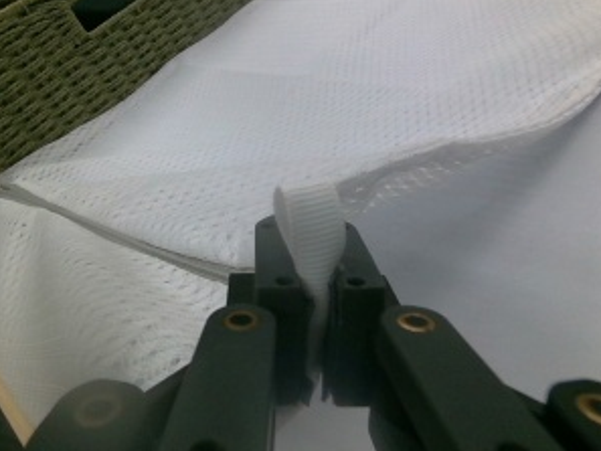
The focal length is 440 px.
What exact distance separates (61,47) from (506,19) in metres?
0.362

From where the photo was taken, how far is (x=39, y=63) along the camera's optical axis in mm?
357

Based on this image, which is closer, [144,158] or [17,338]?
[17,338]

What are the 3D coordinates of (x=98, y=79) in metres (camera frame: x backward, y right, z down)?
(-0.399, -0.192, -0.138)

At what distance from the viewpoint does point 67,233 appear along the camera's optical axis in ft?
0.851

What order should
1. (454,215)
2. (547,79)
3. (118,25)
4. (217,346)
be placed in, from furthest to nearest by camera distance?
(118,25) → (547,79) → (454,215) → (217,346)

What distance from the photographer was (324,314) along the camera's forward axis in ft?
0.299

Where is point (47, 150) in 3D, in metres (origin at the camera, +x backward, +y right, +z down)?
(-0.371, -0.225, -0.067)

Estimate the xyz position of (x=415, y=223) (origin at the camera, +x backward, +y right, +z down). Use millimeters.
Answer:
(-229, 58, -1)

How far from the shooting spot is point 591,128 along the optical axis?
0.238 meters

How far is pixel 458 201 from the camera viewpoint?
0.230m

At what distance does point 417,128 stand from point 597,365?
0.157 meters

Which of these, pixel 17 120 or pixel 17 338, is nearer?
pixel 17 338

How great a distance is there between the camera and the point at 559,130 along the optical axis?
0.796 ft

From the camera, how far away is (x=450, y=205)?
22.9 cm

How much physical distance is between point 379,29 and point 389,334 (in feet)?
1.183

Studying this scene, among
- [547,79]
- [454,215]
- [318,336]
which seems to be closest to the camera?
[318,336]

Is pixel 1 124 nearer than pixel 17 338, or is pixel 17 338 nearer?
pixel 17 338

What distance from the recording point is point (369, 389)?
0.084 m

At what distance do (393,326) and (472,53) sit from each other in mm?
294

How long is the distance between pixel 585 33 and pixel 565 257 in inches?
7.00

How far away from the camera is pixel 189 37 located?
1.523 feet

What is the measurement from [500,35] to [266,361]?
1.089ft
